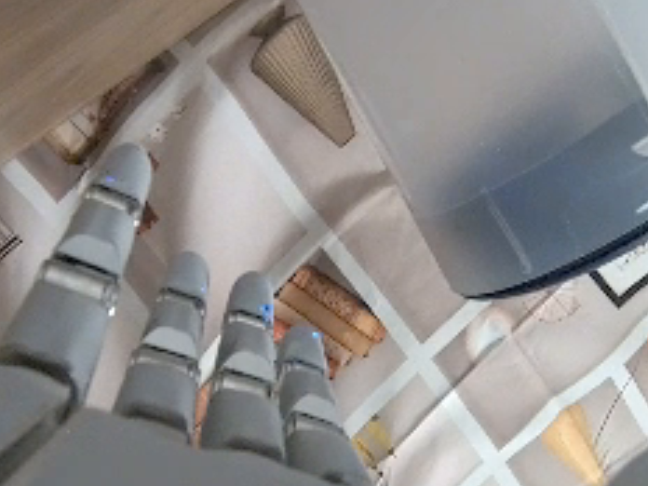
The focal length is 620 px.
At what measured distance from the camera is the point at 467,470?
2.104 ft

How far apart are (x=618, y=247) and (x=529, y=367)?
0.440 metres

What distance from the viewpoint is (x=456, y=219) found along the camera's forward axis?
27.4 centimetres

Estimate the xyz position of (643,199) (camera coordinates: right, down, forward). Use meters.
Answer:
(0.116, -0.013, 0.230)

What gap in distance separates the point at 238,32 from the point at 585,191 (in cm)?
44.8

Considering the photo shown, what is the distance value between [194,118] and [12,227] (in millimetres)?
199

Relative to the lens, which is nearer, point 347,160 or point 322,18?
point 322,18

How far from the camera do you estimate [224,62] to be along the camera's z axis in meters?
0.613

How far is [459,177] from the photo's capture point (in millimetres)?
263

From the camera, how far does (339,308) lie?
2.067ft

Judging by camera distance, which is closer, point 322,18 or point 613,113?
point 613,113

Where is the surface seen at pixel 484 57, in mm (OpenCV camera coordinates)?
(60, -63, 241)

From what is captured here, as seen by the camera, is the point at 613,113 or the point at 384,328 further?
the point at 384,328

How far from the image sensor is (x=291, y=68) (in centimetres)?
62.4

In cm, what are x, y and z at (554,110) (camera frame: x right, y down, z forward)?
(8.4, -4.4, 23.3)

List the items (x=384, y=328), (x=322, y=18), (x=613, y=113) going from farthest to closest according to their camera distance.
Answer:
(x=384, y=328), (x=322, y=18), (x=613, y=113)

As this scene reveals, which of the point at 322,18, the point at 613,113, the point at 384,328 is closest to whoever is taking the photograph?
the point at 613,113

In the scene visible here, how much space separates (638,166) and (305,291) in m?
0.436

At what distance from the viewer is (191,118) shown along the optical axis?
610 millimetres

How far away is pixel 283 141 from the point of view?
637 mm

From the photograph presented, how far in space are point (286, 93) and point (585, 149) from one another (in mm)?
431

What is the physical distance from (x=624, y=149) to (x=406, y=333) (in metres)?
0.419

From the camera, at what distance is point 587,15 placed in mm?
217
